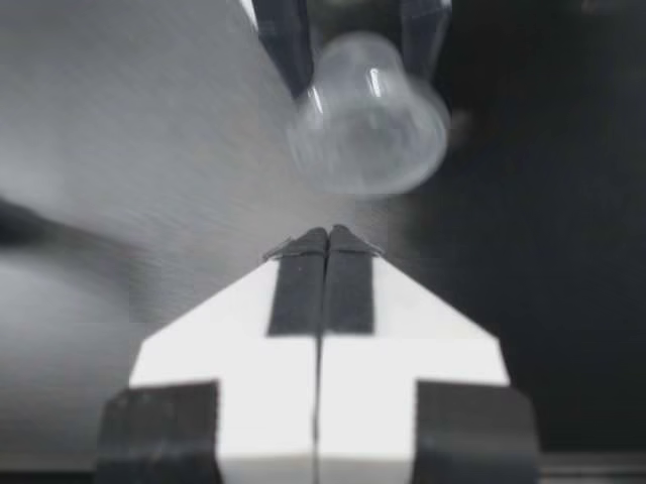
Which of these two is further from the camera: pixel 296,169, pixel 91,94?
Answer:
In terms of distance to the camera, between pixel 296,169 and pixel 91,94 the larger belongs to pixel 91,94.
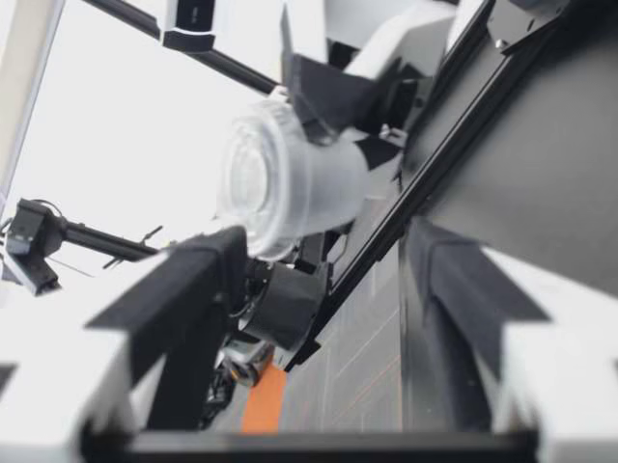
Which of these two is further from the camera: pixel 499,140, pixel 478,68?
Answer:
In terms of distance to the camera, between pixel 499,140 and pixel 478,68 the larger belongs to pixel 478,68.
